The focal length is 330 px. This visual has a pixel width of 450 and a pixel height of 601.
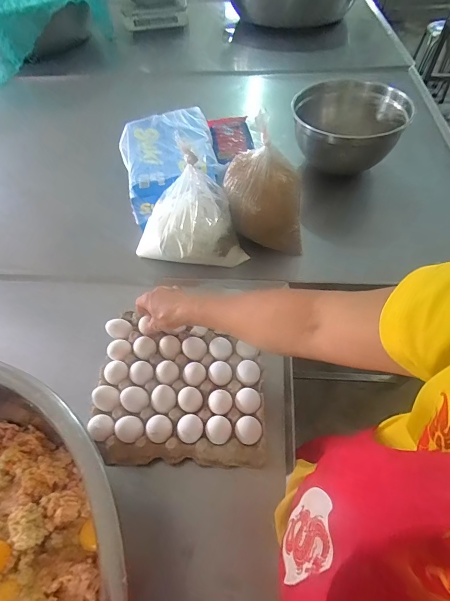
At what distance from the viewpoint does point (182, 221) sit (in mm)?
701

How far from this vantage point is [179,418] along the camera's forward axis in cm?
54.5

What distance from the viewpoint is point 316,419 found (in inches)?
51.11

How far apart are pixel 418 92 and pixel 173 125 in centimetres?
91.0

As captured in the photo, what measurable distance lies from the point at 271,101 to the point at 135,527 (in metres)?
1.496

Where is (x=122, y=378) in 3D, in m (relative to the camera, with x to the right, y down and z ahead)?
(-0.182, 0.139, 0.585)

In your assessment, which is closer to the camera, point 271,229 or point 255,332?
point 255,332

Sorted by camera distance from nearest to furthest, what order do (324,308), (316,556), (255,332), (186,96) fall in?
1. (316,556)
2. (324,308)
3. (255,332)
4. (186,96)

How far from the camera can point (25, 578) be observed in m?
0.381

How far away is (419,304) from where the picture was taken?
264mm

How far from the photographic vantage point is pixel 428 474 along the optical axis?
203mm

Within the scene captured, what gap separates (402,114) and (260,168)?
0.538 metres

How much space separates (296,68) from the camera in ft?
4.744

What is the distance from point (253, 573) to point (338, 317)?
2.089 feet

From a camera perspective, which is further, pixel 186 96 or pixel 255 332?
pixel 186 96

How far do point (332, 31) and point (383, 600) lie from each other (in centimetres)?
230.5

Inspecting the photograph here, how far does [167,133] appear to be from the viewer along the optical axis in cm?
91.2

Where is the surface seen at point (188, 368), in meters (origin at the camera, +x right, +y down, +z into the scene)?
(-0.064, 0.120, 0.583)

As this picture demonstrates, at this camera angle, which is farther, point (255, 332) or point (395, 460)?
point (255, 332)

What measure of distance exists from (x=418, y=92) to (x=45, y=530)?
5.210 feet

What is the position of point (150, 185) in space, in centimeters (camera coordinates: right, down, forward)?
(-18.5, -28.3, 81.1)

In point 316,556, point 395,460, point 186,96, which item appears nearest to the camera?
point 395,460

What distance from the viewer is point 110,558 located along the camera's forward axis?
327 mm
